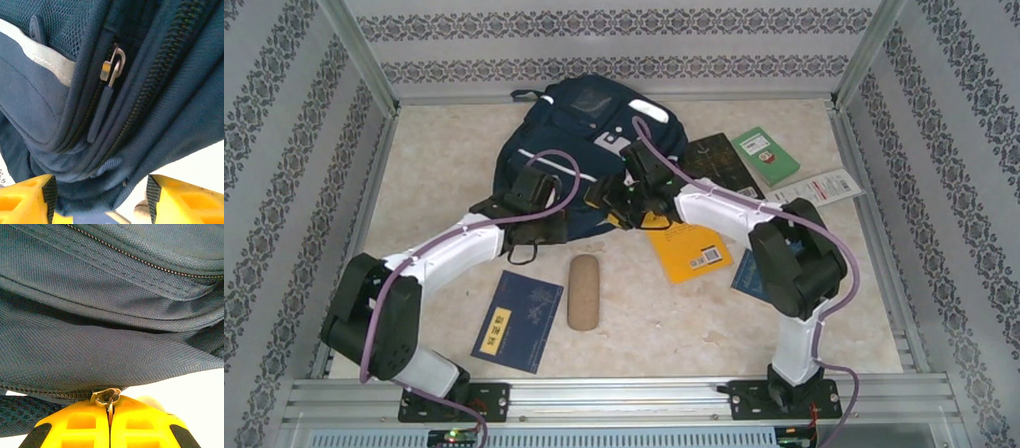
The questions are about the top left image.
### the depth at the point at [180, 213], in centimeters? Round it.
6 cm

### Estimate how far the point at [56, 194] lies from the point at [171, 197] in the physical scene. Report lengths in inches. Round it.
2 in

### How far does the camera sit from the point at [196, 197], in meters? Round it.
0.07 m

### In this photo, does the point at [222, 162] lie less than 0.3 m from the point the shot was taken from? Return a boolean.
true

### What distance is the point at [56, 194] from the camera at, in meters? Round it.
0.09 m

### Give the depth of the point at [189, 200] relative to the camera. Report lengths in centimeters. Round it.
7 cm

